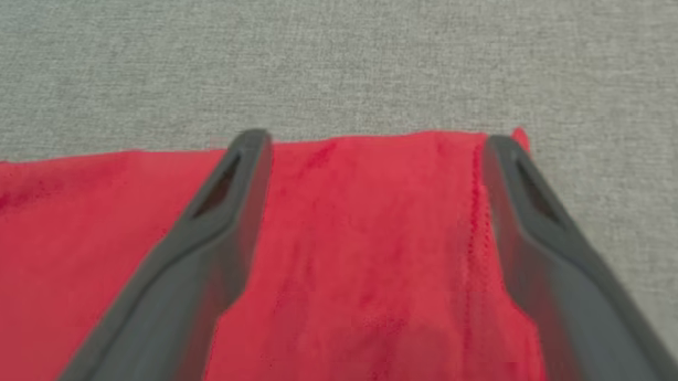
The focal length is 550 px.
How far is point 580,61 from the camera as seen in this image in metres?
0.18

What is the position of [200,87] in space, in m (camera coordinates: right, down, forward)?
(-0.053, -0.040, 0.207)

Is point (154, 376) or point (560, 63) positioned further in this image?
point (560, 63)

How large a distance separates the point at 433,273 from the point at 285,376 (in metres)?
0.05

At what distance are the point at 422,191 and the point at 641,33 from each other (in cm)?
10.3

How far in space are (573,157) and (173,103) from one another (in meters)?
0.15

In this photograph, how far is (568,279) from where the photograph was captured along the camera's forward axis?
0.243 feet

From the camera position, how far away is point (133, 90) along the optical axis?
0.698ft

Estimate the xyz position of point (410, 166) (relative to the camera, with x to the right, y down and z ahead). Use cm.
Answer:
(2.3, -0.8, 17.7)

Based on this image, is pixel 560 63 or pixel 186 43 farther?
pixel 186 43

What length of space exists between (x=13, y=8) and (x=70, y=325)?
0.515ft

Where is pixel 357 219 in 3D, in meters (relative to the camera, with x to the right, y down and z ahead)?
(0.006, 0.009, 0.175)

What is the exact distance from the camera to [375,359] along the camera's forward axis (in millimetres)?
159

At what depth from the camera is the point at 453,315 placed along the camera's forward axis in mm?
159

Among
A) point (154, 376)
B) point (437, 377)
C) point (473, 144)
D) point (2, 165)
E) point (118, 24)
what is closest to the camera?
point (154, 376)

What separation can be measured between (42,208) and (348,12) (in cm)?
13.1

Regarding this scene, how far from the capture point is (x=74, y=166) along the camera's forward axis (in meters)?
0.20

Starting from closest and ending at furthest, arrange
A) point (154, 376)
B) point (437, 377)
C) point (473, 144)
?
point (154, 376)
point (437, 377)
point (473, 144)

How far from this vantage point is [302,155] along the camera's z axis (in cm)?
18.6

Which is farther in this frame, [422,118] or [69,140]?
[69,140]

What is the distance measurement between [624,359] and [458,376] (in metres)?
0.09

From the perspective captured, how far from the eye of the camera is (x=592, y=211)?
0.17 metres

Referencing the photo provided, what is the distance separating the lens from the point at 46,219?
19.1cm
